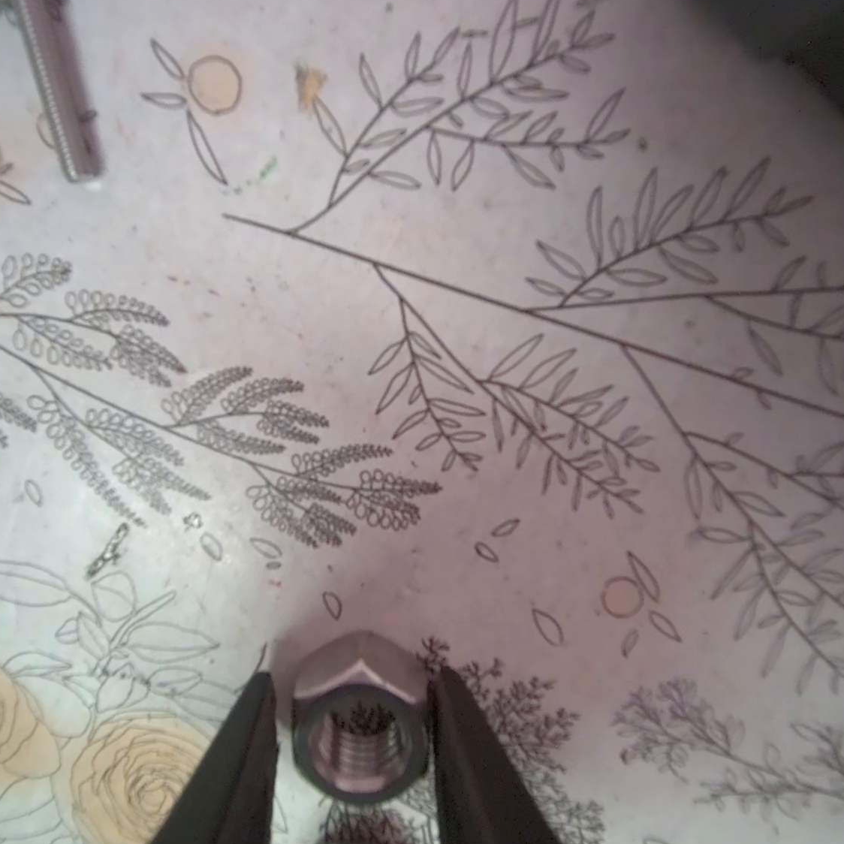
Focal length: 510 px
- lens-to-dark nut distance: 8.9 centimetres.
- the dark nut physical width: 2.4 centimetres.
